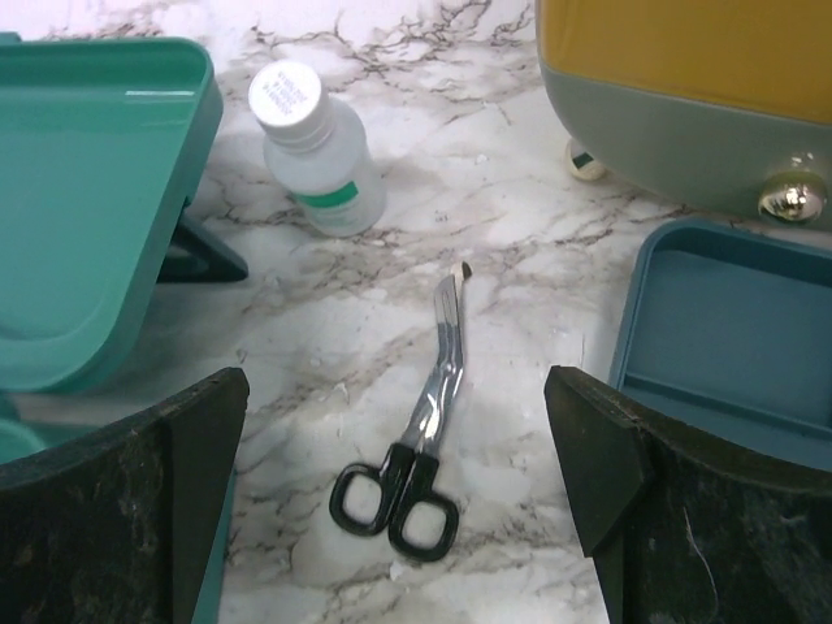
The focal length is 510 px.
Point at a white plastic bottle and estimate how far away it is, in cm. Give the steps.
Position in the image: (316, 152)
Opposite edges: (266, 165), (364, 130)
Span in pixels = √((364 − 266)² + (165 − 130)²) = 104 px
Real span ≈ 4.5 cm
Depth = focal length × real span / span in pixels = 510 × 4.5 / 104 = 22.1 cm
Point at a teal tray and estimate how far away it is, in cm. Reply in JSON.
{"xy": [111, 122], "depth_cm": 22.7}
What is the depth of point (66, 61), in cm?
22.8
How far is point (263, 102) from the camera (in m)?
0.19
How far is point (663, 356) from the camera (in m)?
0.25
